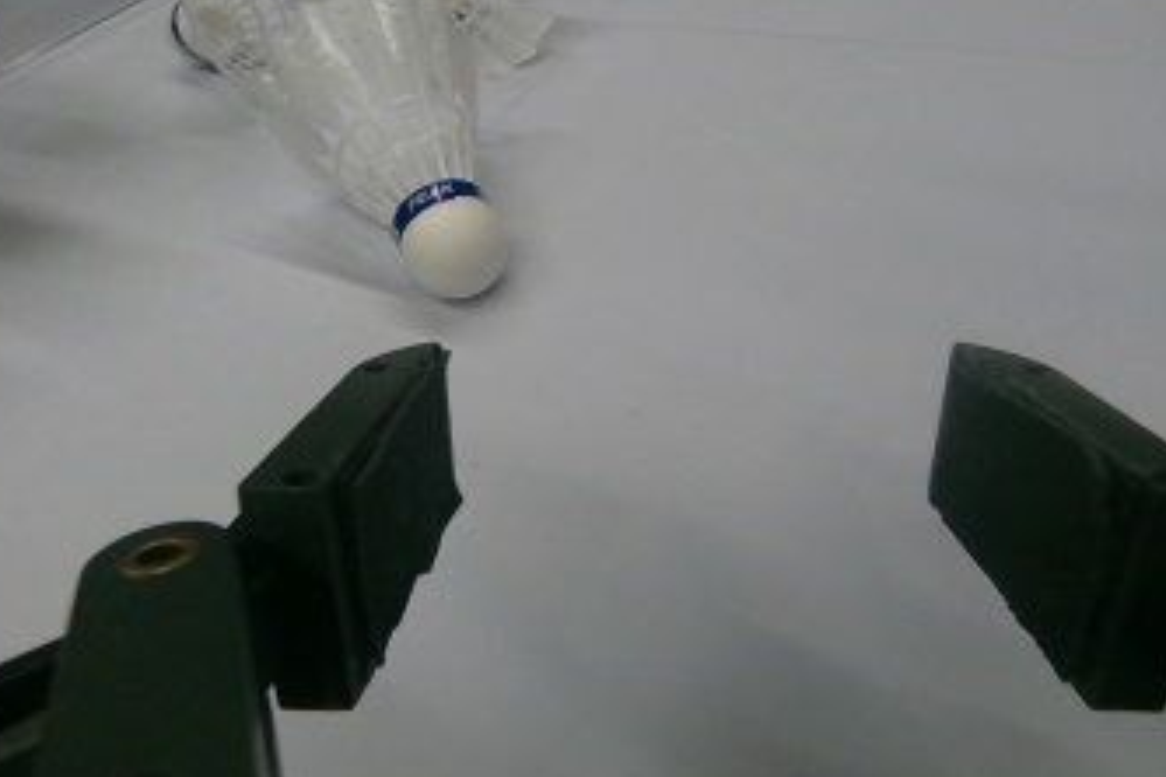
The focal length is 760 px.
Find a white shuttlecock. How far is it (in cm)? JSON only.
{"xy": [369, 103], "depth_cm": 18.8}
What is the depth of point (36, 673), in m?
0.061
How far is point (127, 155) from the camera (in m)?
0.272
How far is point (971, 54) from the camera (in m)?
0.246
